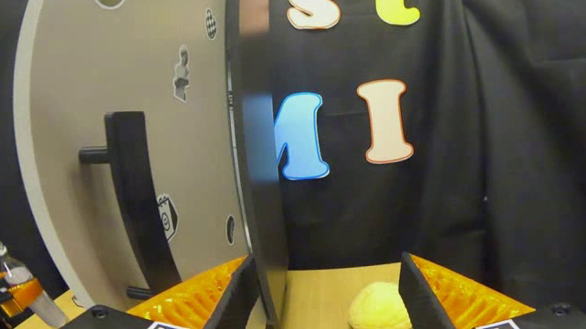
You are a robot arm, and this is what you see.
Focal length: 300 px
From where the picture was taken, the surface at (x=133, y=281) is about 16 centimeters away.
Of the surface at (x=507, y=192) and the surface at (x=568, y=219), the one in front from the camera's view is the surface at (x=568, y=219).
Between the surface at (x=550, y=273) and the surface at (x=196, y=87), the object deeper in the scene is the surface at (x=550, y=273).
The range from the camera to the surface at (x=453, y=35) is 84 centimeters.
